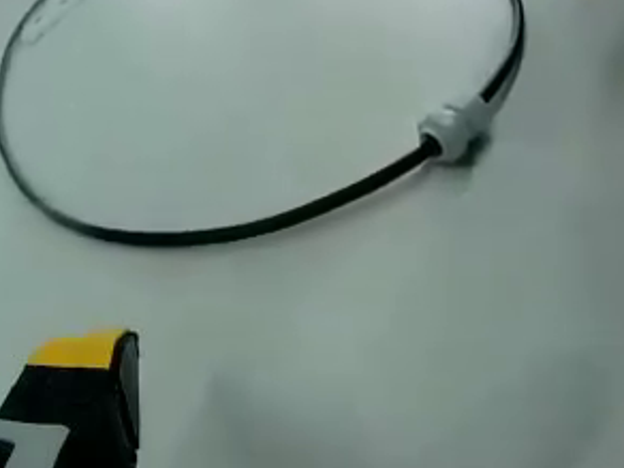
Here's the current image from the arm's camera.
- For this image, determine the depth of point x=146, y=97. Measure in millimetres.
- It's about 256 mm away.
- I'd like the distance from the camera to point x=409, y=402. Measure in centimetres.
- It's about 14.5 cm away.
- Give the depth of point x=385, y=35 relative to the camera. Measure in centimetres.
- 23.8 cm or so.
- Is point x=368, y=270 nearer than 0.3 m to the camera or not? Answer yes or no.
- yes
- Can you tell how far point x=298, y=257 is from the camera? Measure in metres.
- That's 0.182 m.
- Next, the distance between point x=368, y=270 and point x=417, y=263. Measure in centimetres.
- Roughly 1.9 cm.
